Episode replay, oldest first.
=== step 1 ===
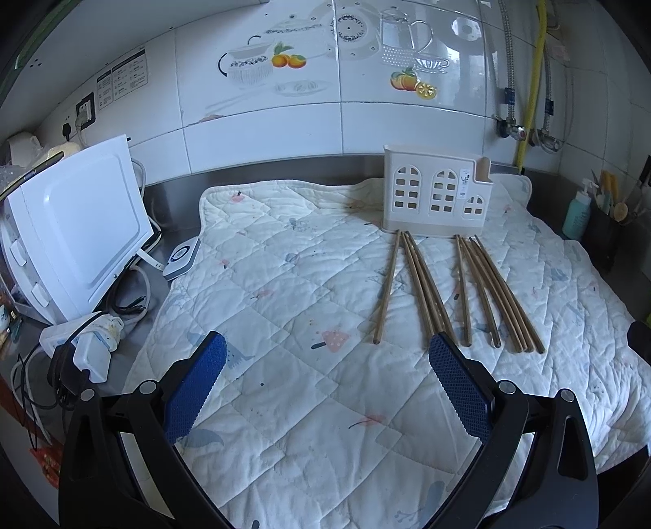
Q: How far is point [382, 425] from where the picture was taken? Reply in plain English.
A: Somewhere near 6.6 inches.
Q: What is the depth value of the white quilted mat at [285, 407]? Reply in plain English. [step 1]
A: It's roughly 7.3 inches from the lens.
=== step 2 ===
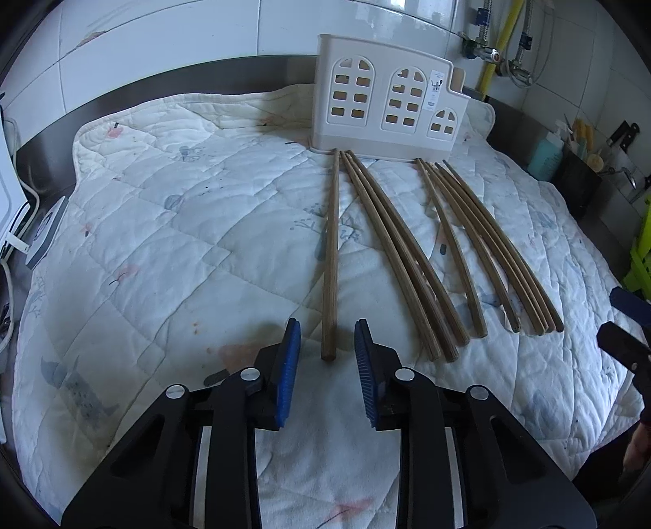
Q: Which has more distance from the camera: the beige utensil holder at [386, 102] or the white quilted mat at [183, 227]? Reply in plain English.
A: My answer is the beige utensil holder.
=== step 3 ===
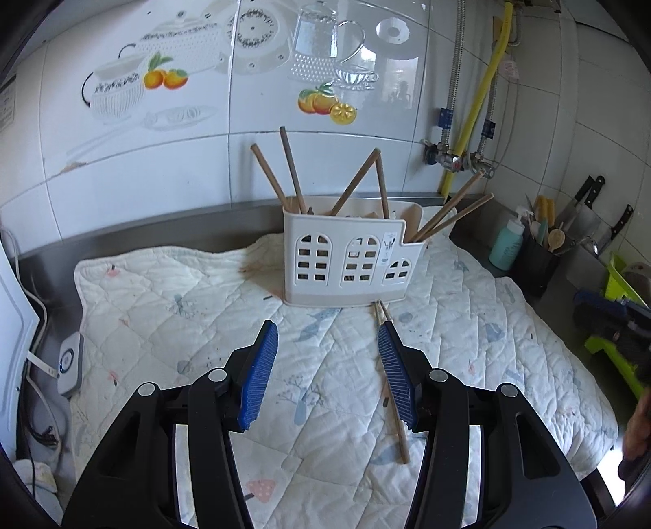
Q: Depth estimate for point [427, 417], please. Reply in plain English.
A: About 2.4 inches.
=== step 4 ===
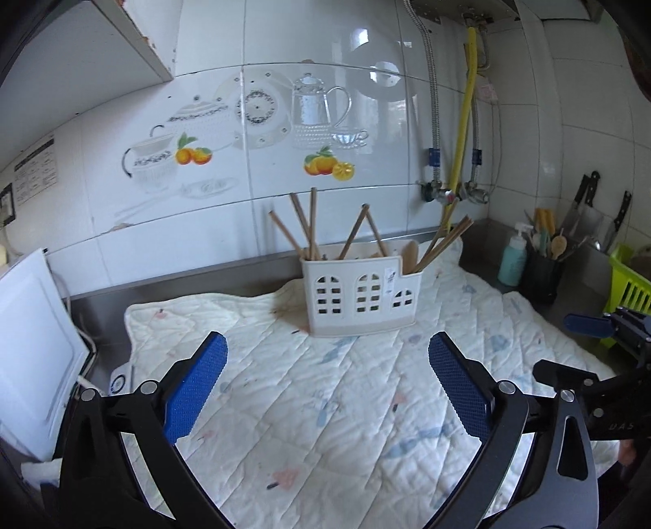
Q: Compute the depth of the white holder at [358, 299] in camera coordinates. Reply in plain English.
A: I'd estimate 15.2 inches.
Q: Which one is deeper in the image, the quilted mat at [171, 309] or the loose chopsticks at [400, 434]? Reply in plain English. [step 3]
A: The quilted mat, it's more distant.
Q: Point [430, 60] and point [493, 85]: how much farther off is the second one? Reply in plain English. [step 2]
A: Approximately 6.9 inches.
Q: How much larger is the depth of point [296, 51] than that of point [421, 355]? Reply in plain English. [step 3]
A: 6.7 inches behind.
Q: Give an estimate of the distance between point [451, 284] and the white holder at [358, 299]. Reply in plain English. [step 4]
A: It's about 11.3 inches.
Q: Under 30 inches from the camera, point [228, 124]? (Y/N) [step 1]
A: Y
